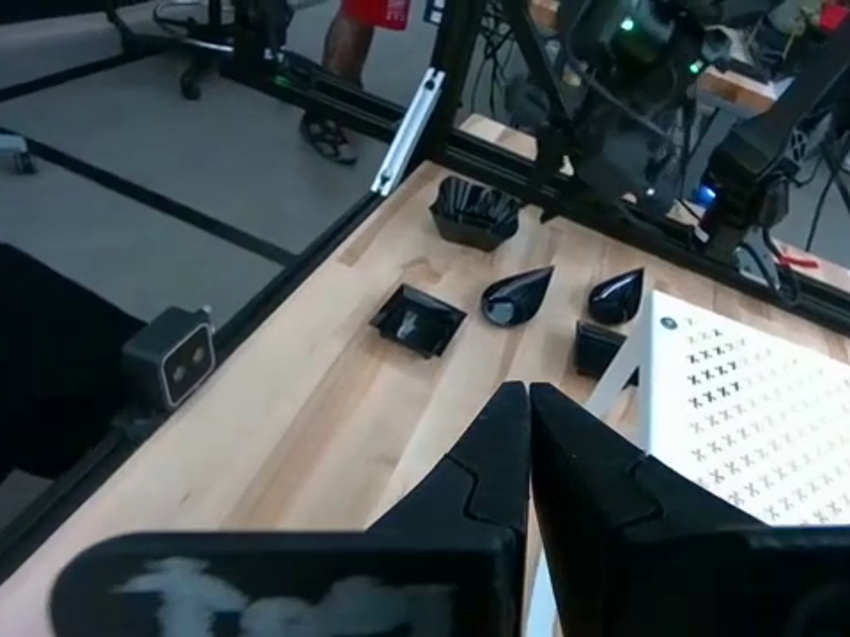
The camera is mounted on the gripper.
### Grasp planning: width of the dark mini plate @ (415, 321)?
6.0 cm

